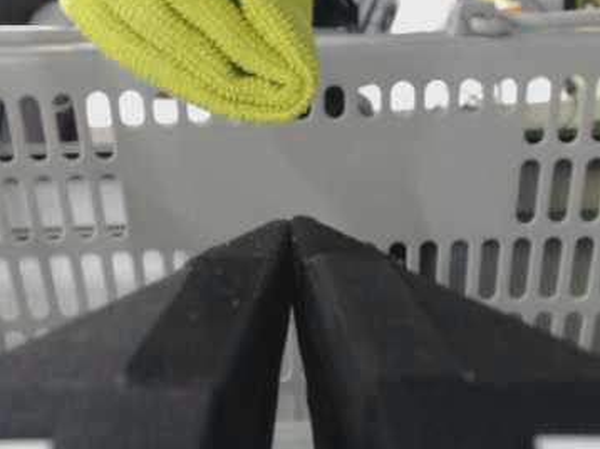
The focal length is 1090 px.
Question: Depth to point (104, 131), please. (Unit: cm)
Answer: I'd estimate 47.3 cm.

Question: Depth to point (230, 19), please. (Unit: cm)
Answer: I'd estimate 30.4 cm.

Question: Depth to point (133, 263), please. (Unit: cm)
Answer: I'd estimate 50.4 cm.

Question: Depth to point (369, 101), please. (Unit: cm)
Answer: I'd estimate 47.3 cm.

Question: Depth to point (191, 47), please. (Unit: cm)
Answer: I'd estimate 30.7 cm.

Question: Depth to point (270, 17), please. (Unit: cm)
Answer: I'd estimate 30.2 cm.

